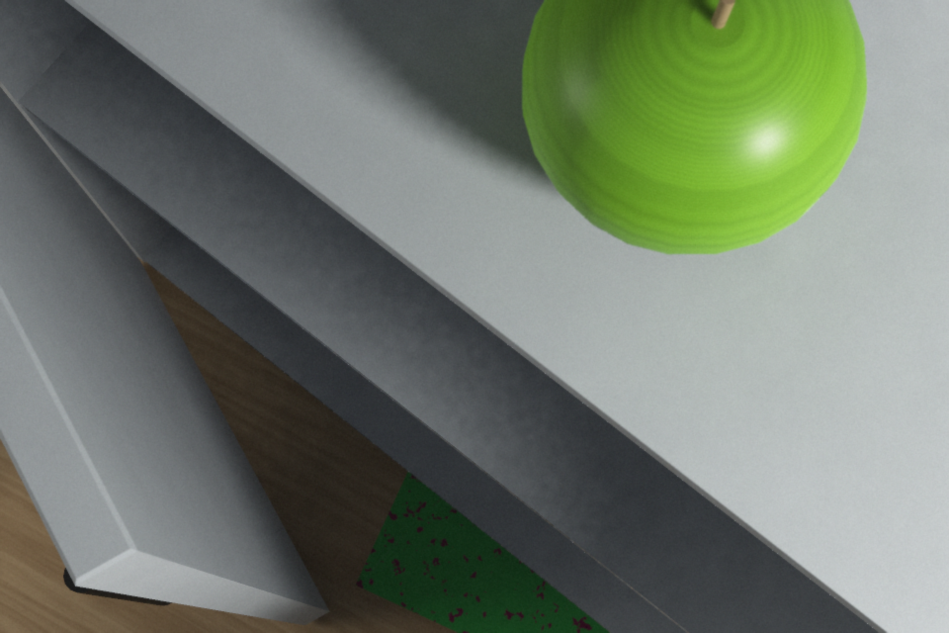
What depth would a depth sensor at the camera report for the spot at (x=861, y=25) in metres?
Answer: 0.330
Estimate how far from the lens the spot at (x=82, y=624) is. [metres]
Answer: 0.773
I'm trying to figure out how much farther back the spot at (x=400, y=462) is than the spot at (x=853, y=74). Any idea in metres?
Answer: 0.511
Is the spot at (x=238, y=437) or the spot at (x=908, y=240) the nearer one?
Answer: spot at (x=908, y=240)
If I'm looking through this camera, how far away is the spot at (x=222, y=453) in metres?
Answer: 0.651
